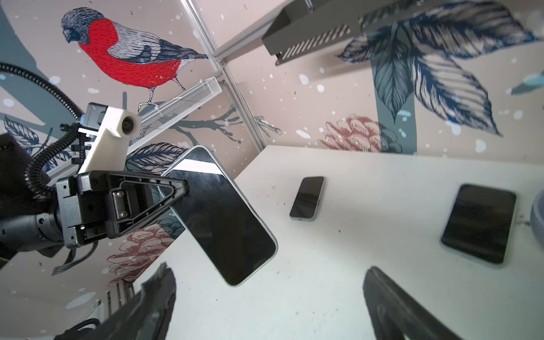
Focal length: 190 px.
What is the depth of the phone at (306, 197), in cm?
53.8
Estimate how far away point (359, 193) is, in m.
0.487
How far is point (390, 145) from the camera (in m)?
0.545
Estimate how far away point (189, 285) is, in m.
0.506
